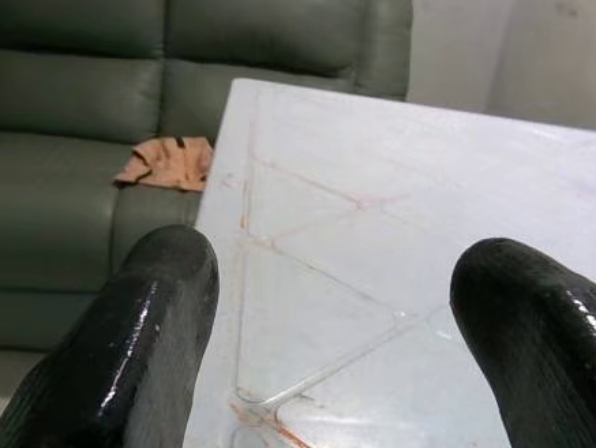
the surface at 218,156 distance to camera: 50.0 centimetres.
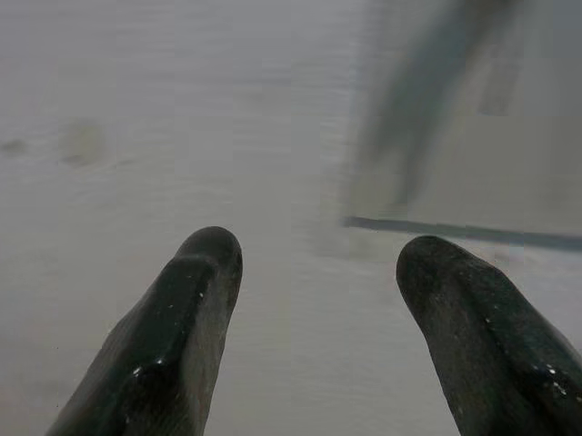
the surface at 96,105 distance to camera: 19.9 centimetres.
